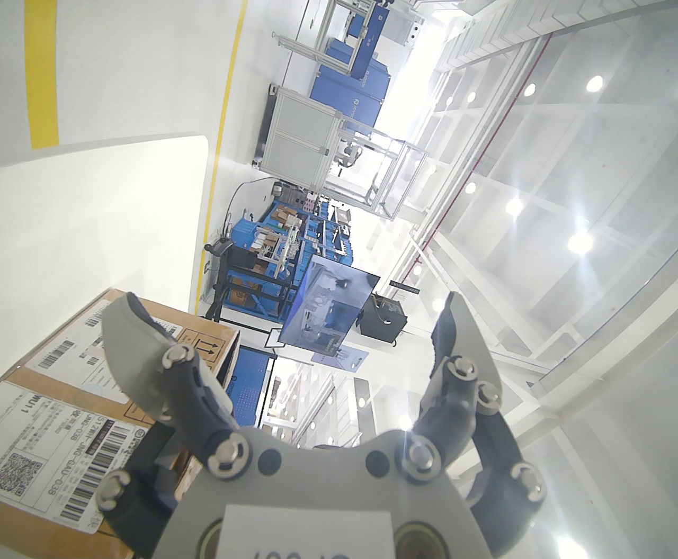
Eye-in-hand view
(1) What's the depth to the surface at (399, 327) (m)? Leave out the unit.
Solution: 4.149
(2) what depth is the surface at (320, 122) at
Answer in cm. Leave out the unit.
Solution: 290.9
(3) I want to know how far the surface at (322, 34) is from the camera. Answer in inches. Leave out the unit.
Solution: 89.2
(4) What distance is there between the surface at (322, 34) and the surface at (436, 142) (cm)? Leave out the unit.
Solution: 867.1
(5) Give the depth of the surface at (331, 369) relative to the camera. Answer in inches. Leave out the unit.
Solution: 180.5
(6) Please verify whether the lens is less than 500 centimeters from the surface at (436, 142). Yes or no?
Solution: no
